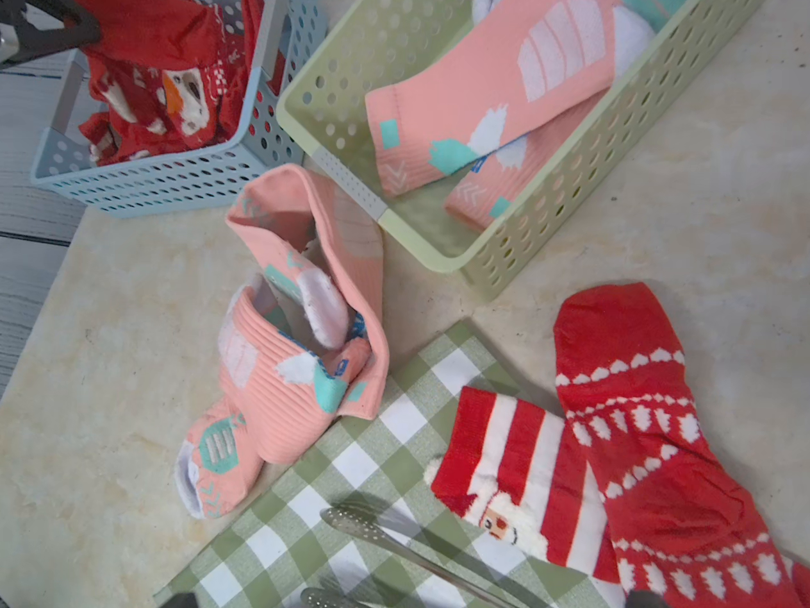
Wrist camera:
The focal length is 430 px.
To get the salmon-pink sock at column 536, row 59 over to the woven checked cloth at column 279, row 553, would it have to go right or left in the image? left
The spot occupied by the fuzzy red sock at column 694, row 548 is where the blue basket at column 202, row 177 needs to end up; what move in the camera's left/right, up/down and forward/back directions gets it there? right by 13.1 in, down by 9.5 in and back by 6.9 in
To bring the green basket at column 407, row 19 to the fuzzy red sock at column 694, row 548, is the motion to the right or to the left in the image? right
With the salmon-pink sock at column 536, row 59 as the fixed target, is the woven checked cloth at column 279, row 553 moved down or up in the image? up
